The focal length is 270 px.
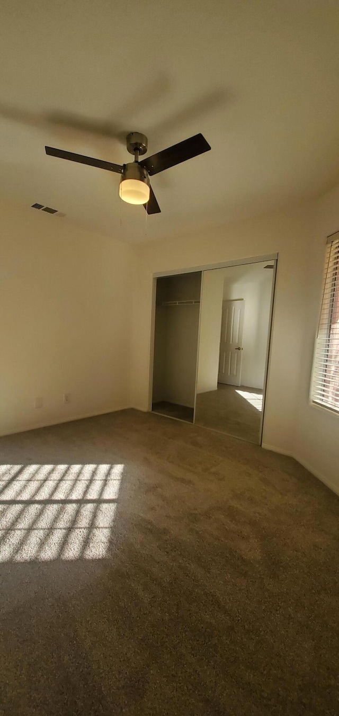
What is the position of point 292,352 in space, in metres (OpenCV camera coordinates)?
(1.31, -0.05, 2.85)

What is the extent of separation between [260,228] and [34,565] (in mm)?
3462

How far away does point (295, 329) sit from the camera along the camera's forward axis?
2.81 m

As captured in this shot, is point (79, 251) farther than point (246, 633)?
Yes

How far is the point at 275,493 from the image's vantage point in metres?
2.15

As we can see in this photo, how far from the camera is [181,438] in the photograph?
3.23m

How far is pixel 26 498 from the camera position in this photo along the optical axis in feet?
6.51

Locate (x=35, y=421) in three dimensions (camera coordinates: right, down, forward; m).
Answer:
(-1.68, 0.80, 3.34)

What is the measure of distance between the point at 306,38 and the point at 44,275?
2.99m

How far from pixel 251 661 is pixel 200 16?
105 inches

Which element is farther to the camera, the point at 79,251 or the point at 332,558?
the point at 79,251

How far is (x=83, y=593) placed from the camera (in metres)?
1.27

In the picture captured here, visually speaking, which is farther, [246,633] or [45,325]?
[45,325]

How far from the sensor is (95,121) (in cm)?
175

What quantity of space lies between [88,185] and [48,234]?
41.1 inches

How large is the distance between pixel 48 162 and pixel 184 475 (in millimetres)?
2876

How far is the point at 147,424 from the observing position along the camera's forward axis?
3.67 m

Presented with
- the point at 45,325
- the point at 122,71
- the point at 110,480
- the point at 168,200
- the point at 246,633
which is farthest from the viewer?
the point at 45,325

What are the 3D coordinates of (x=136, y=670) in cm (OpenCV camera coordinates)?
(-12, 115, 98)

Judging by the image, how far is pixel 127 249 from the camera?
13.6ft

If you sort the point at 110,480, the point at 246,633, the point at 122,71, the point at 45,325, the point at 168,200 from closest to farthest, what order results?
the point at 246,633 < the point at 122,71 < the point at 110,480 < the point at 168,200 < the point at 45,325

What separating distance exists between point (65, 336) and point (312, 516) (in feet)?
10.6

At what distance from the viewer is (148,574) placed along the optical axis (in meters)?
1.39
